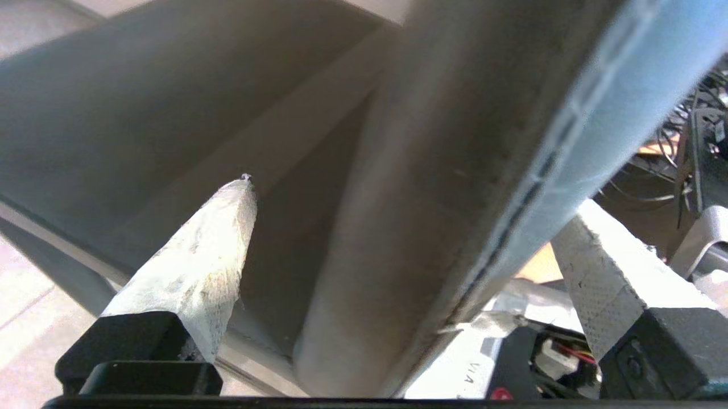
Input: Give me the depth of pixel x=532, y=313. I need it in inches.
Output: Close to 22.5in.
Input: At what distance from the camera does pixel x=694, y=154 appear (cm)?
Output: Somewhere near 43.7cm.
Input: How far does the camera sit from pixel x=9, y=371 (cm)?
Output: 64.3cm.
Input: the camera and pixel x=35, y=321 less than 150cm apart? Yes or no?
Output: yes
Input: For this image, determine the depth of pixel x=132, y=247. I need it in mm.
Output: Its depth is about 220mm.
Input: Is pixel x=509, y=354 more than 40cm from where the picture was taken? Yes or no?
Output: yes
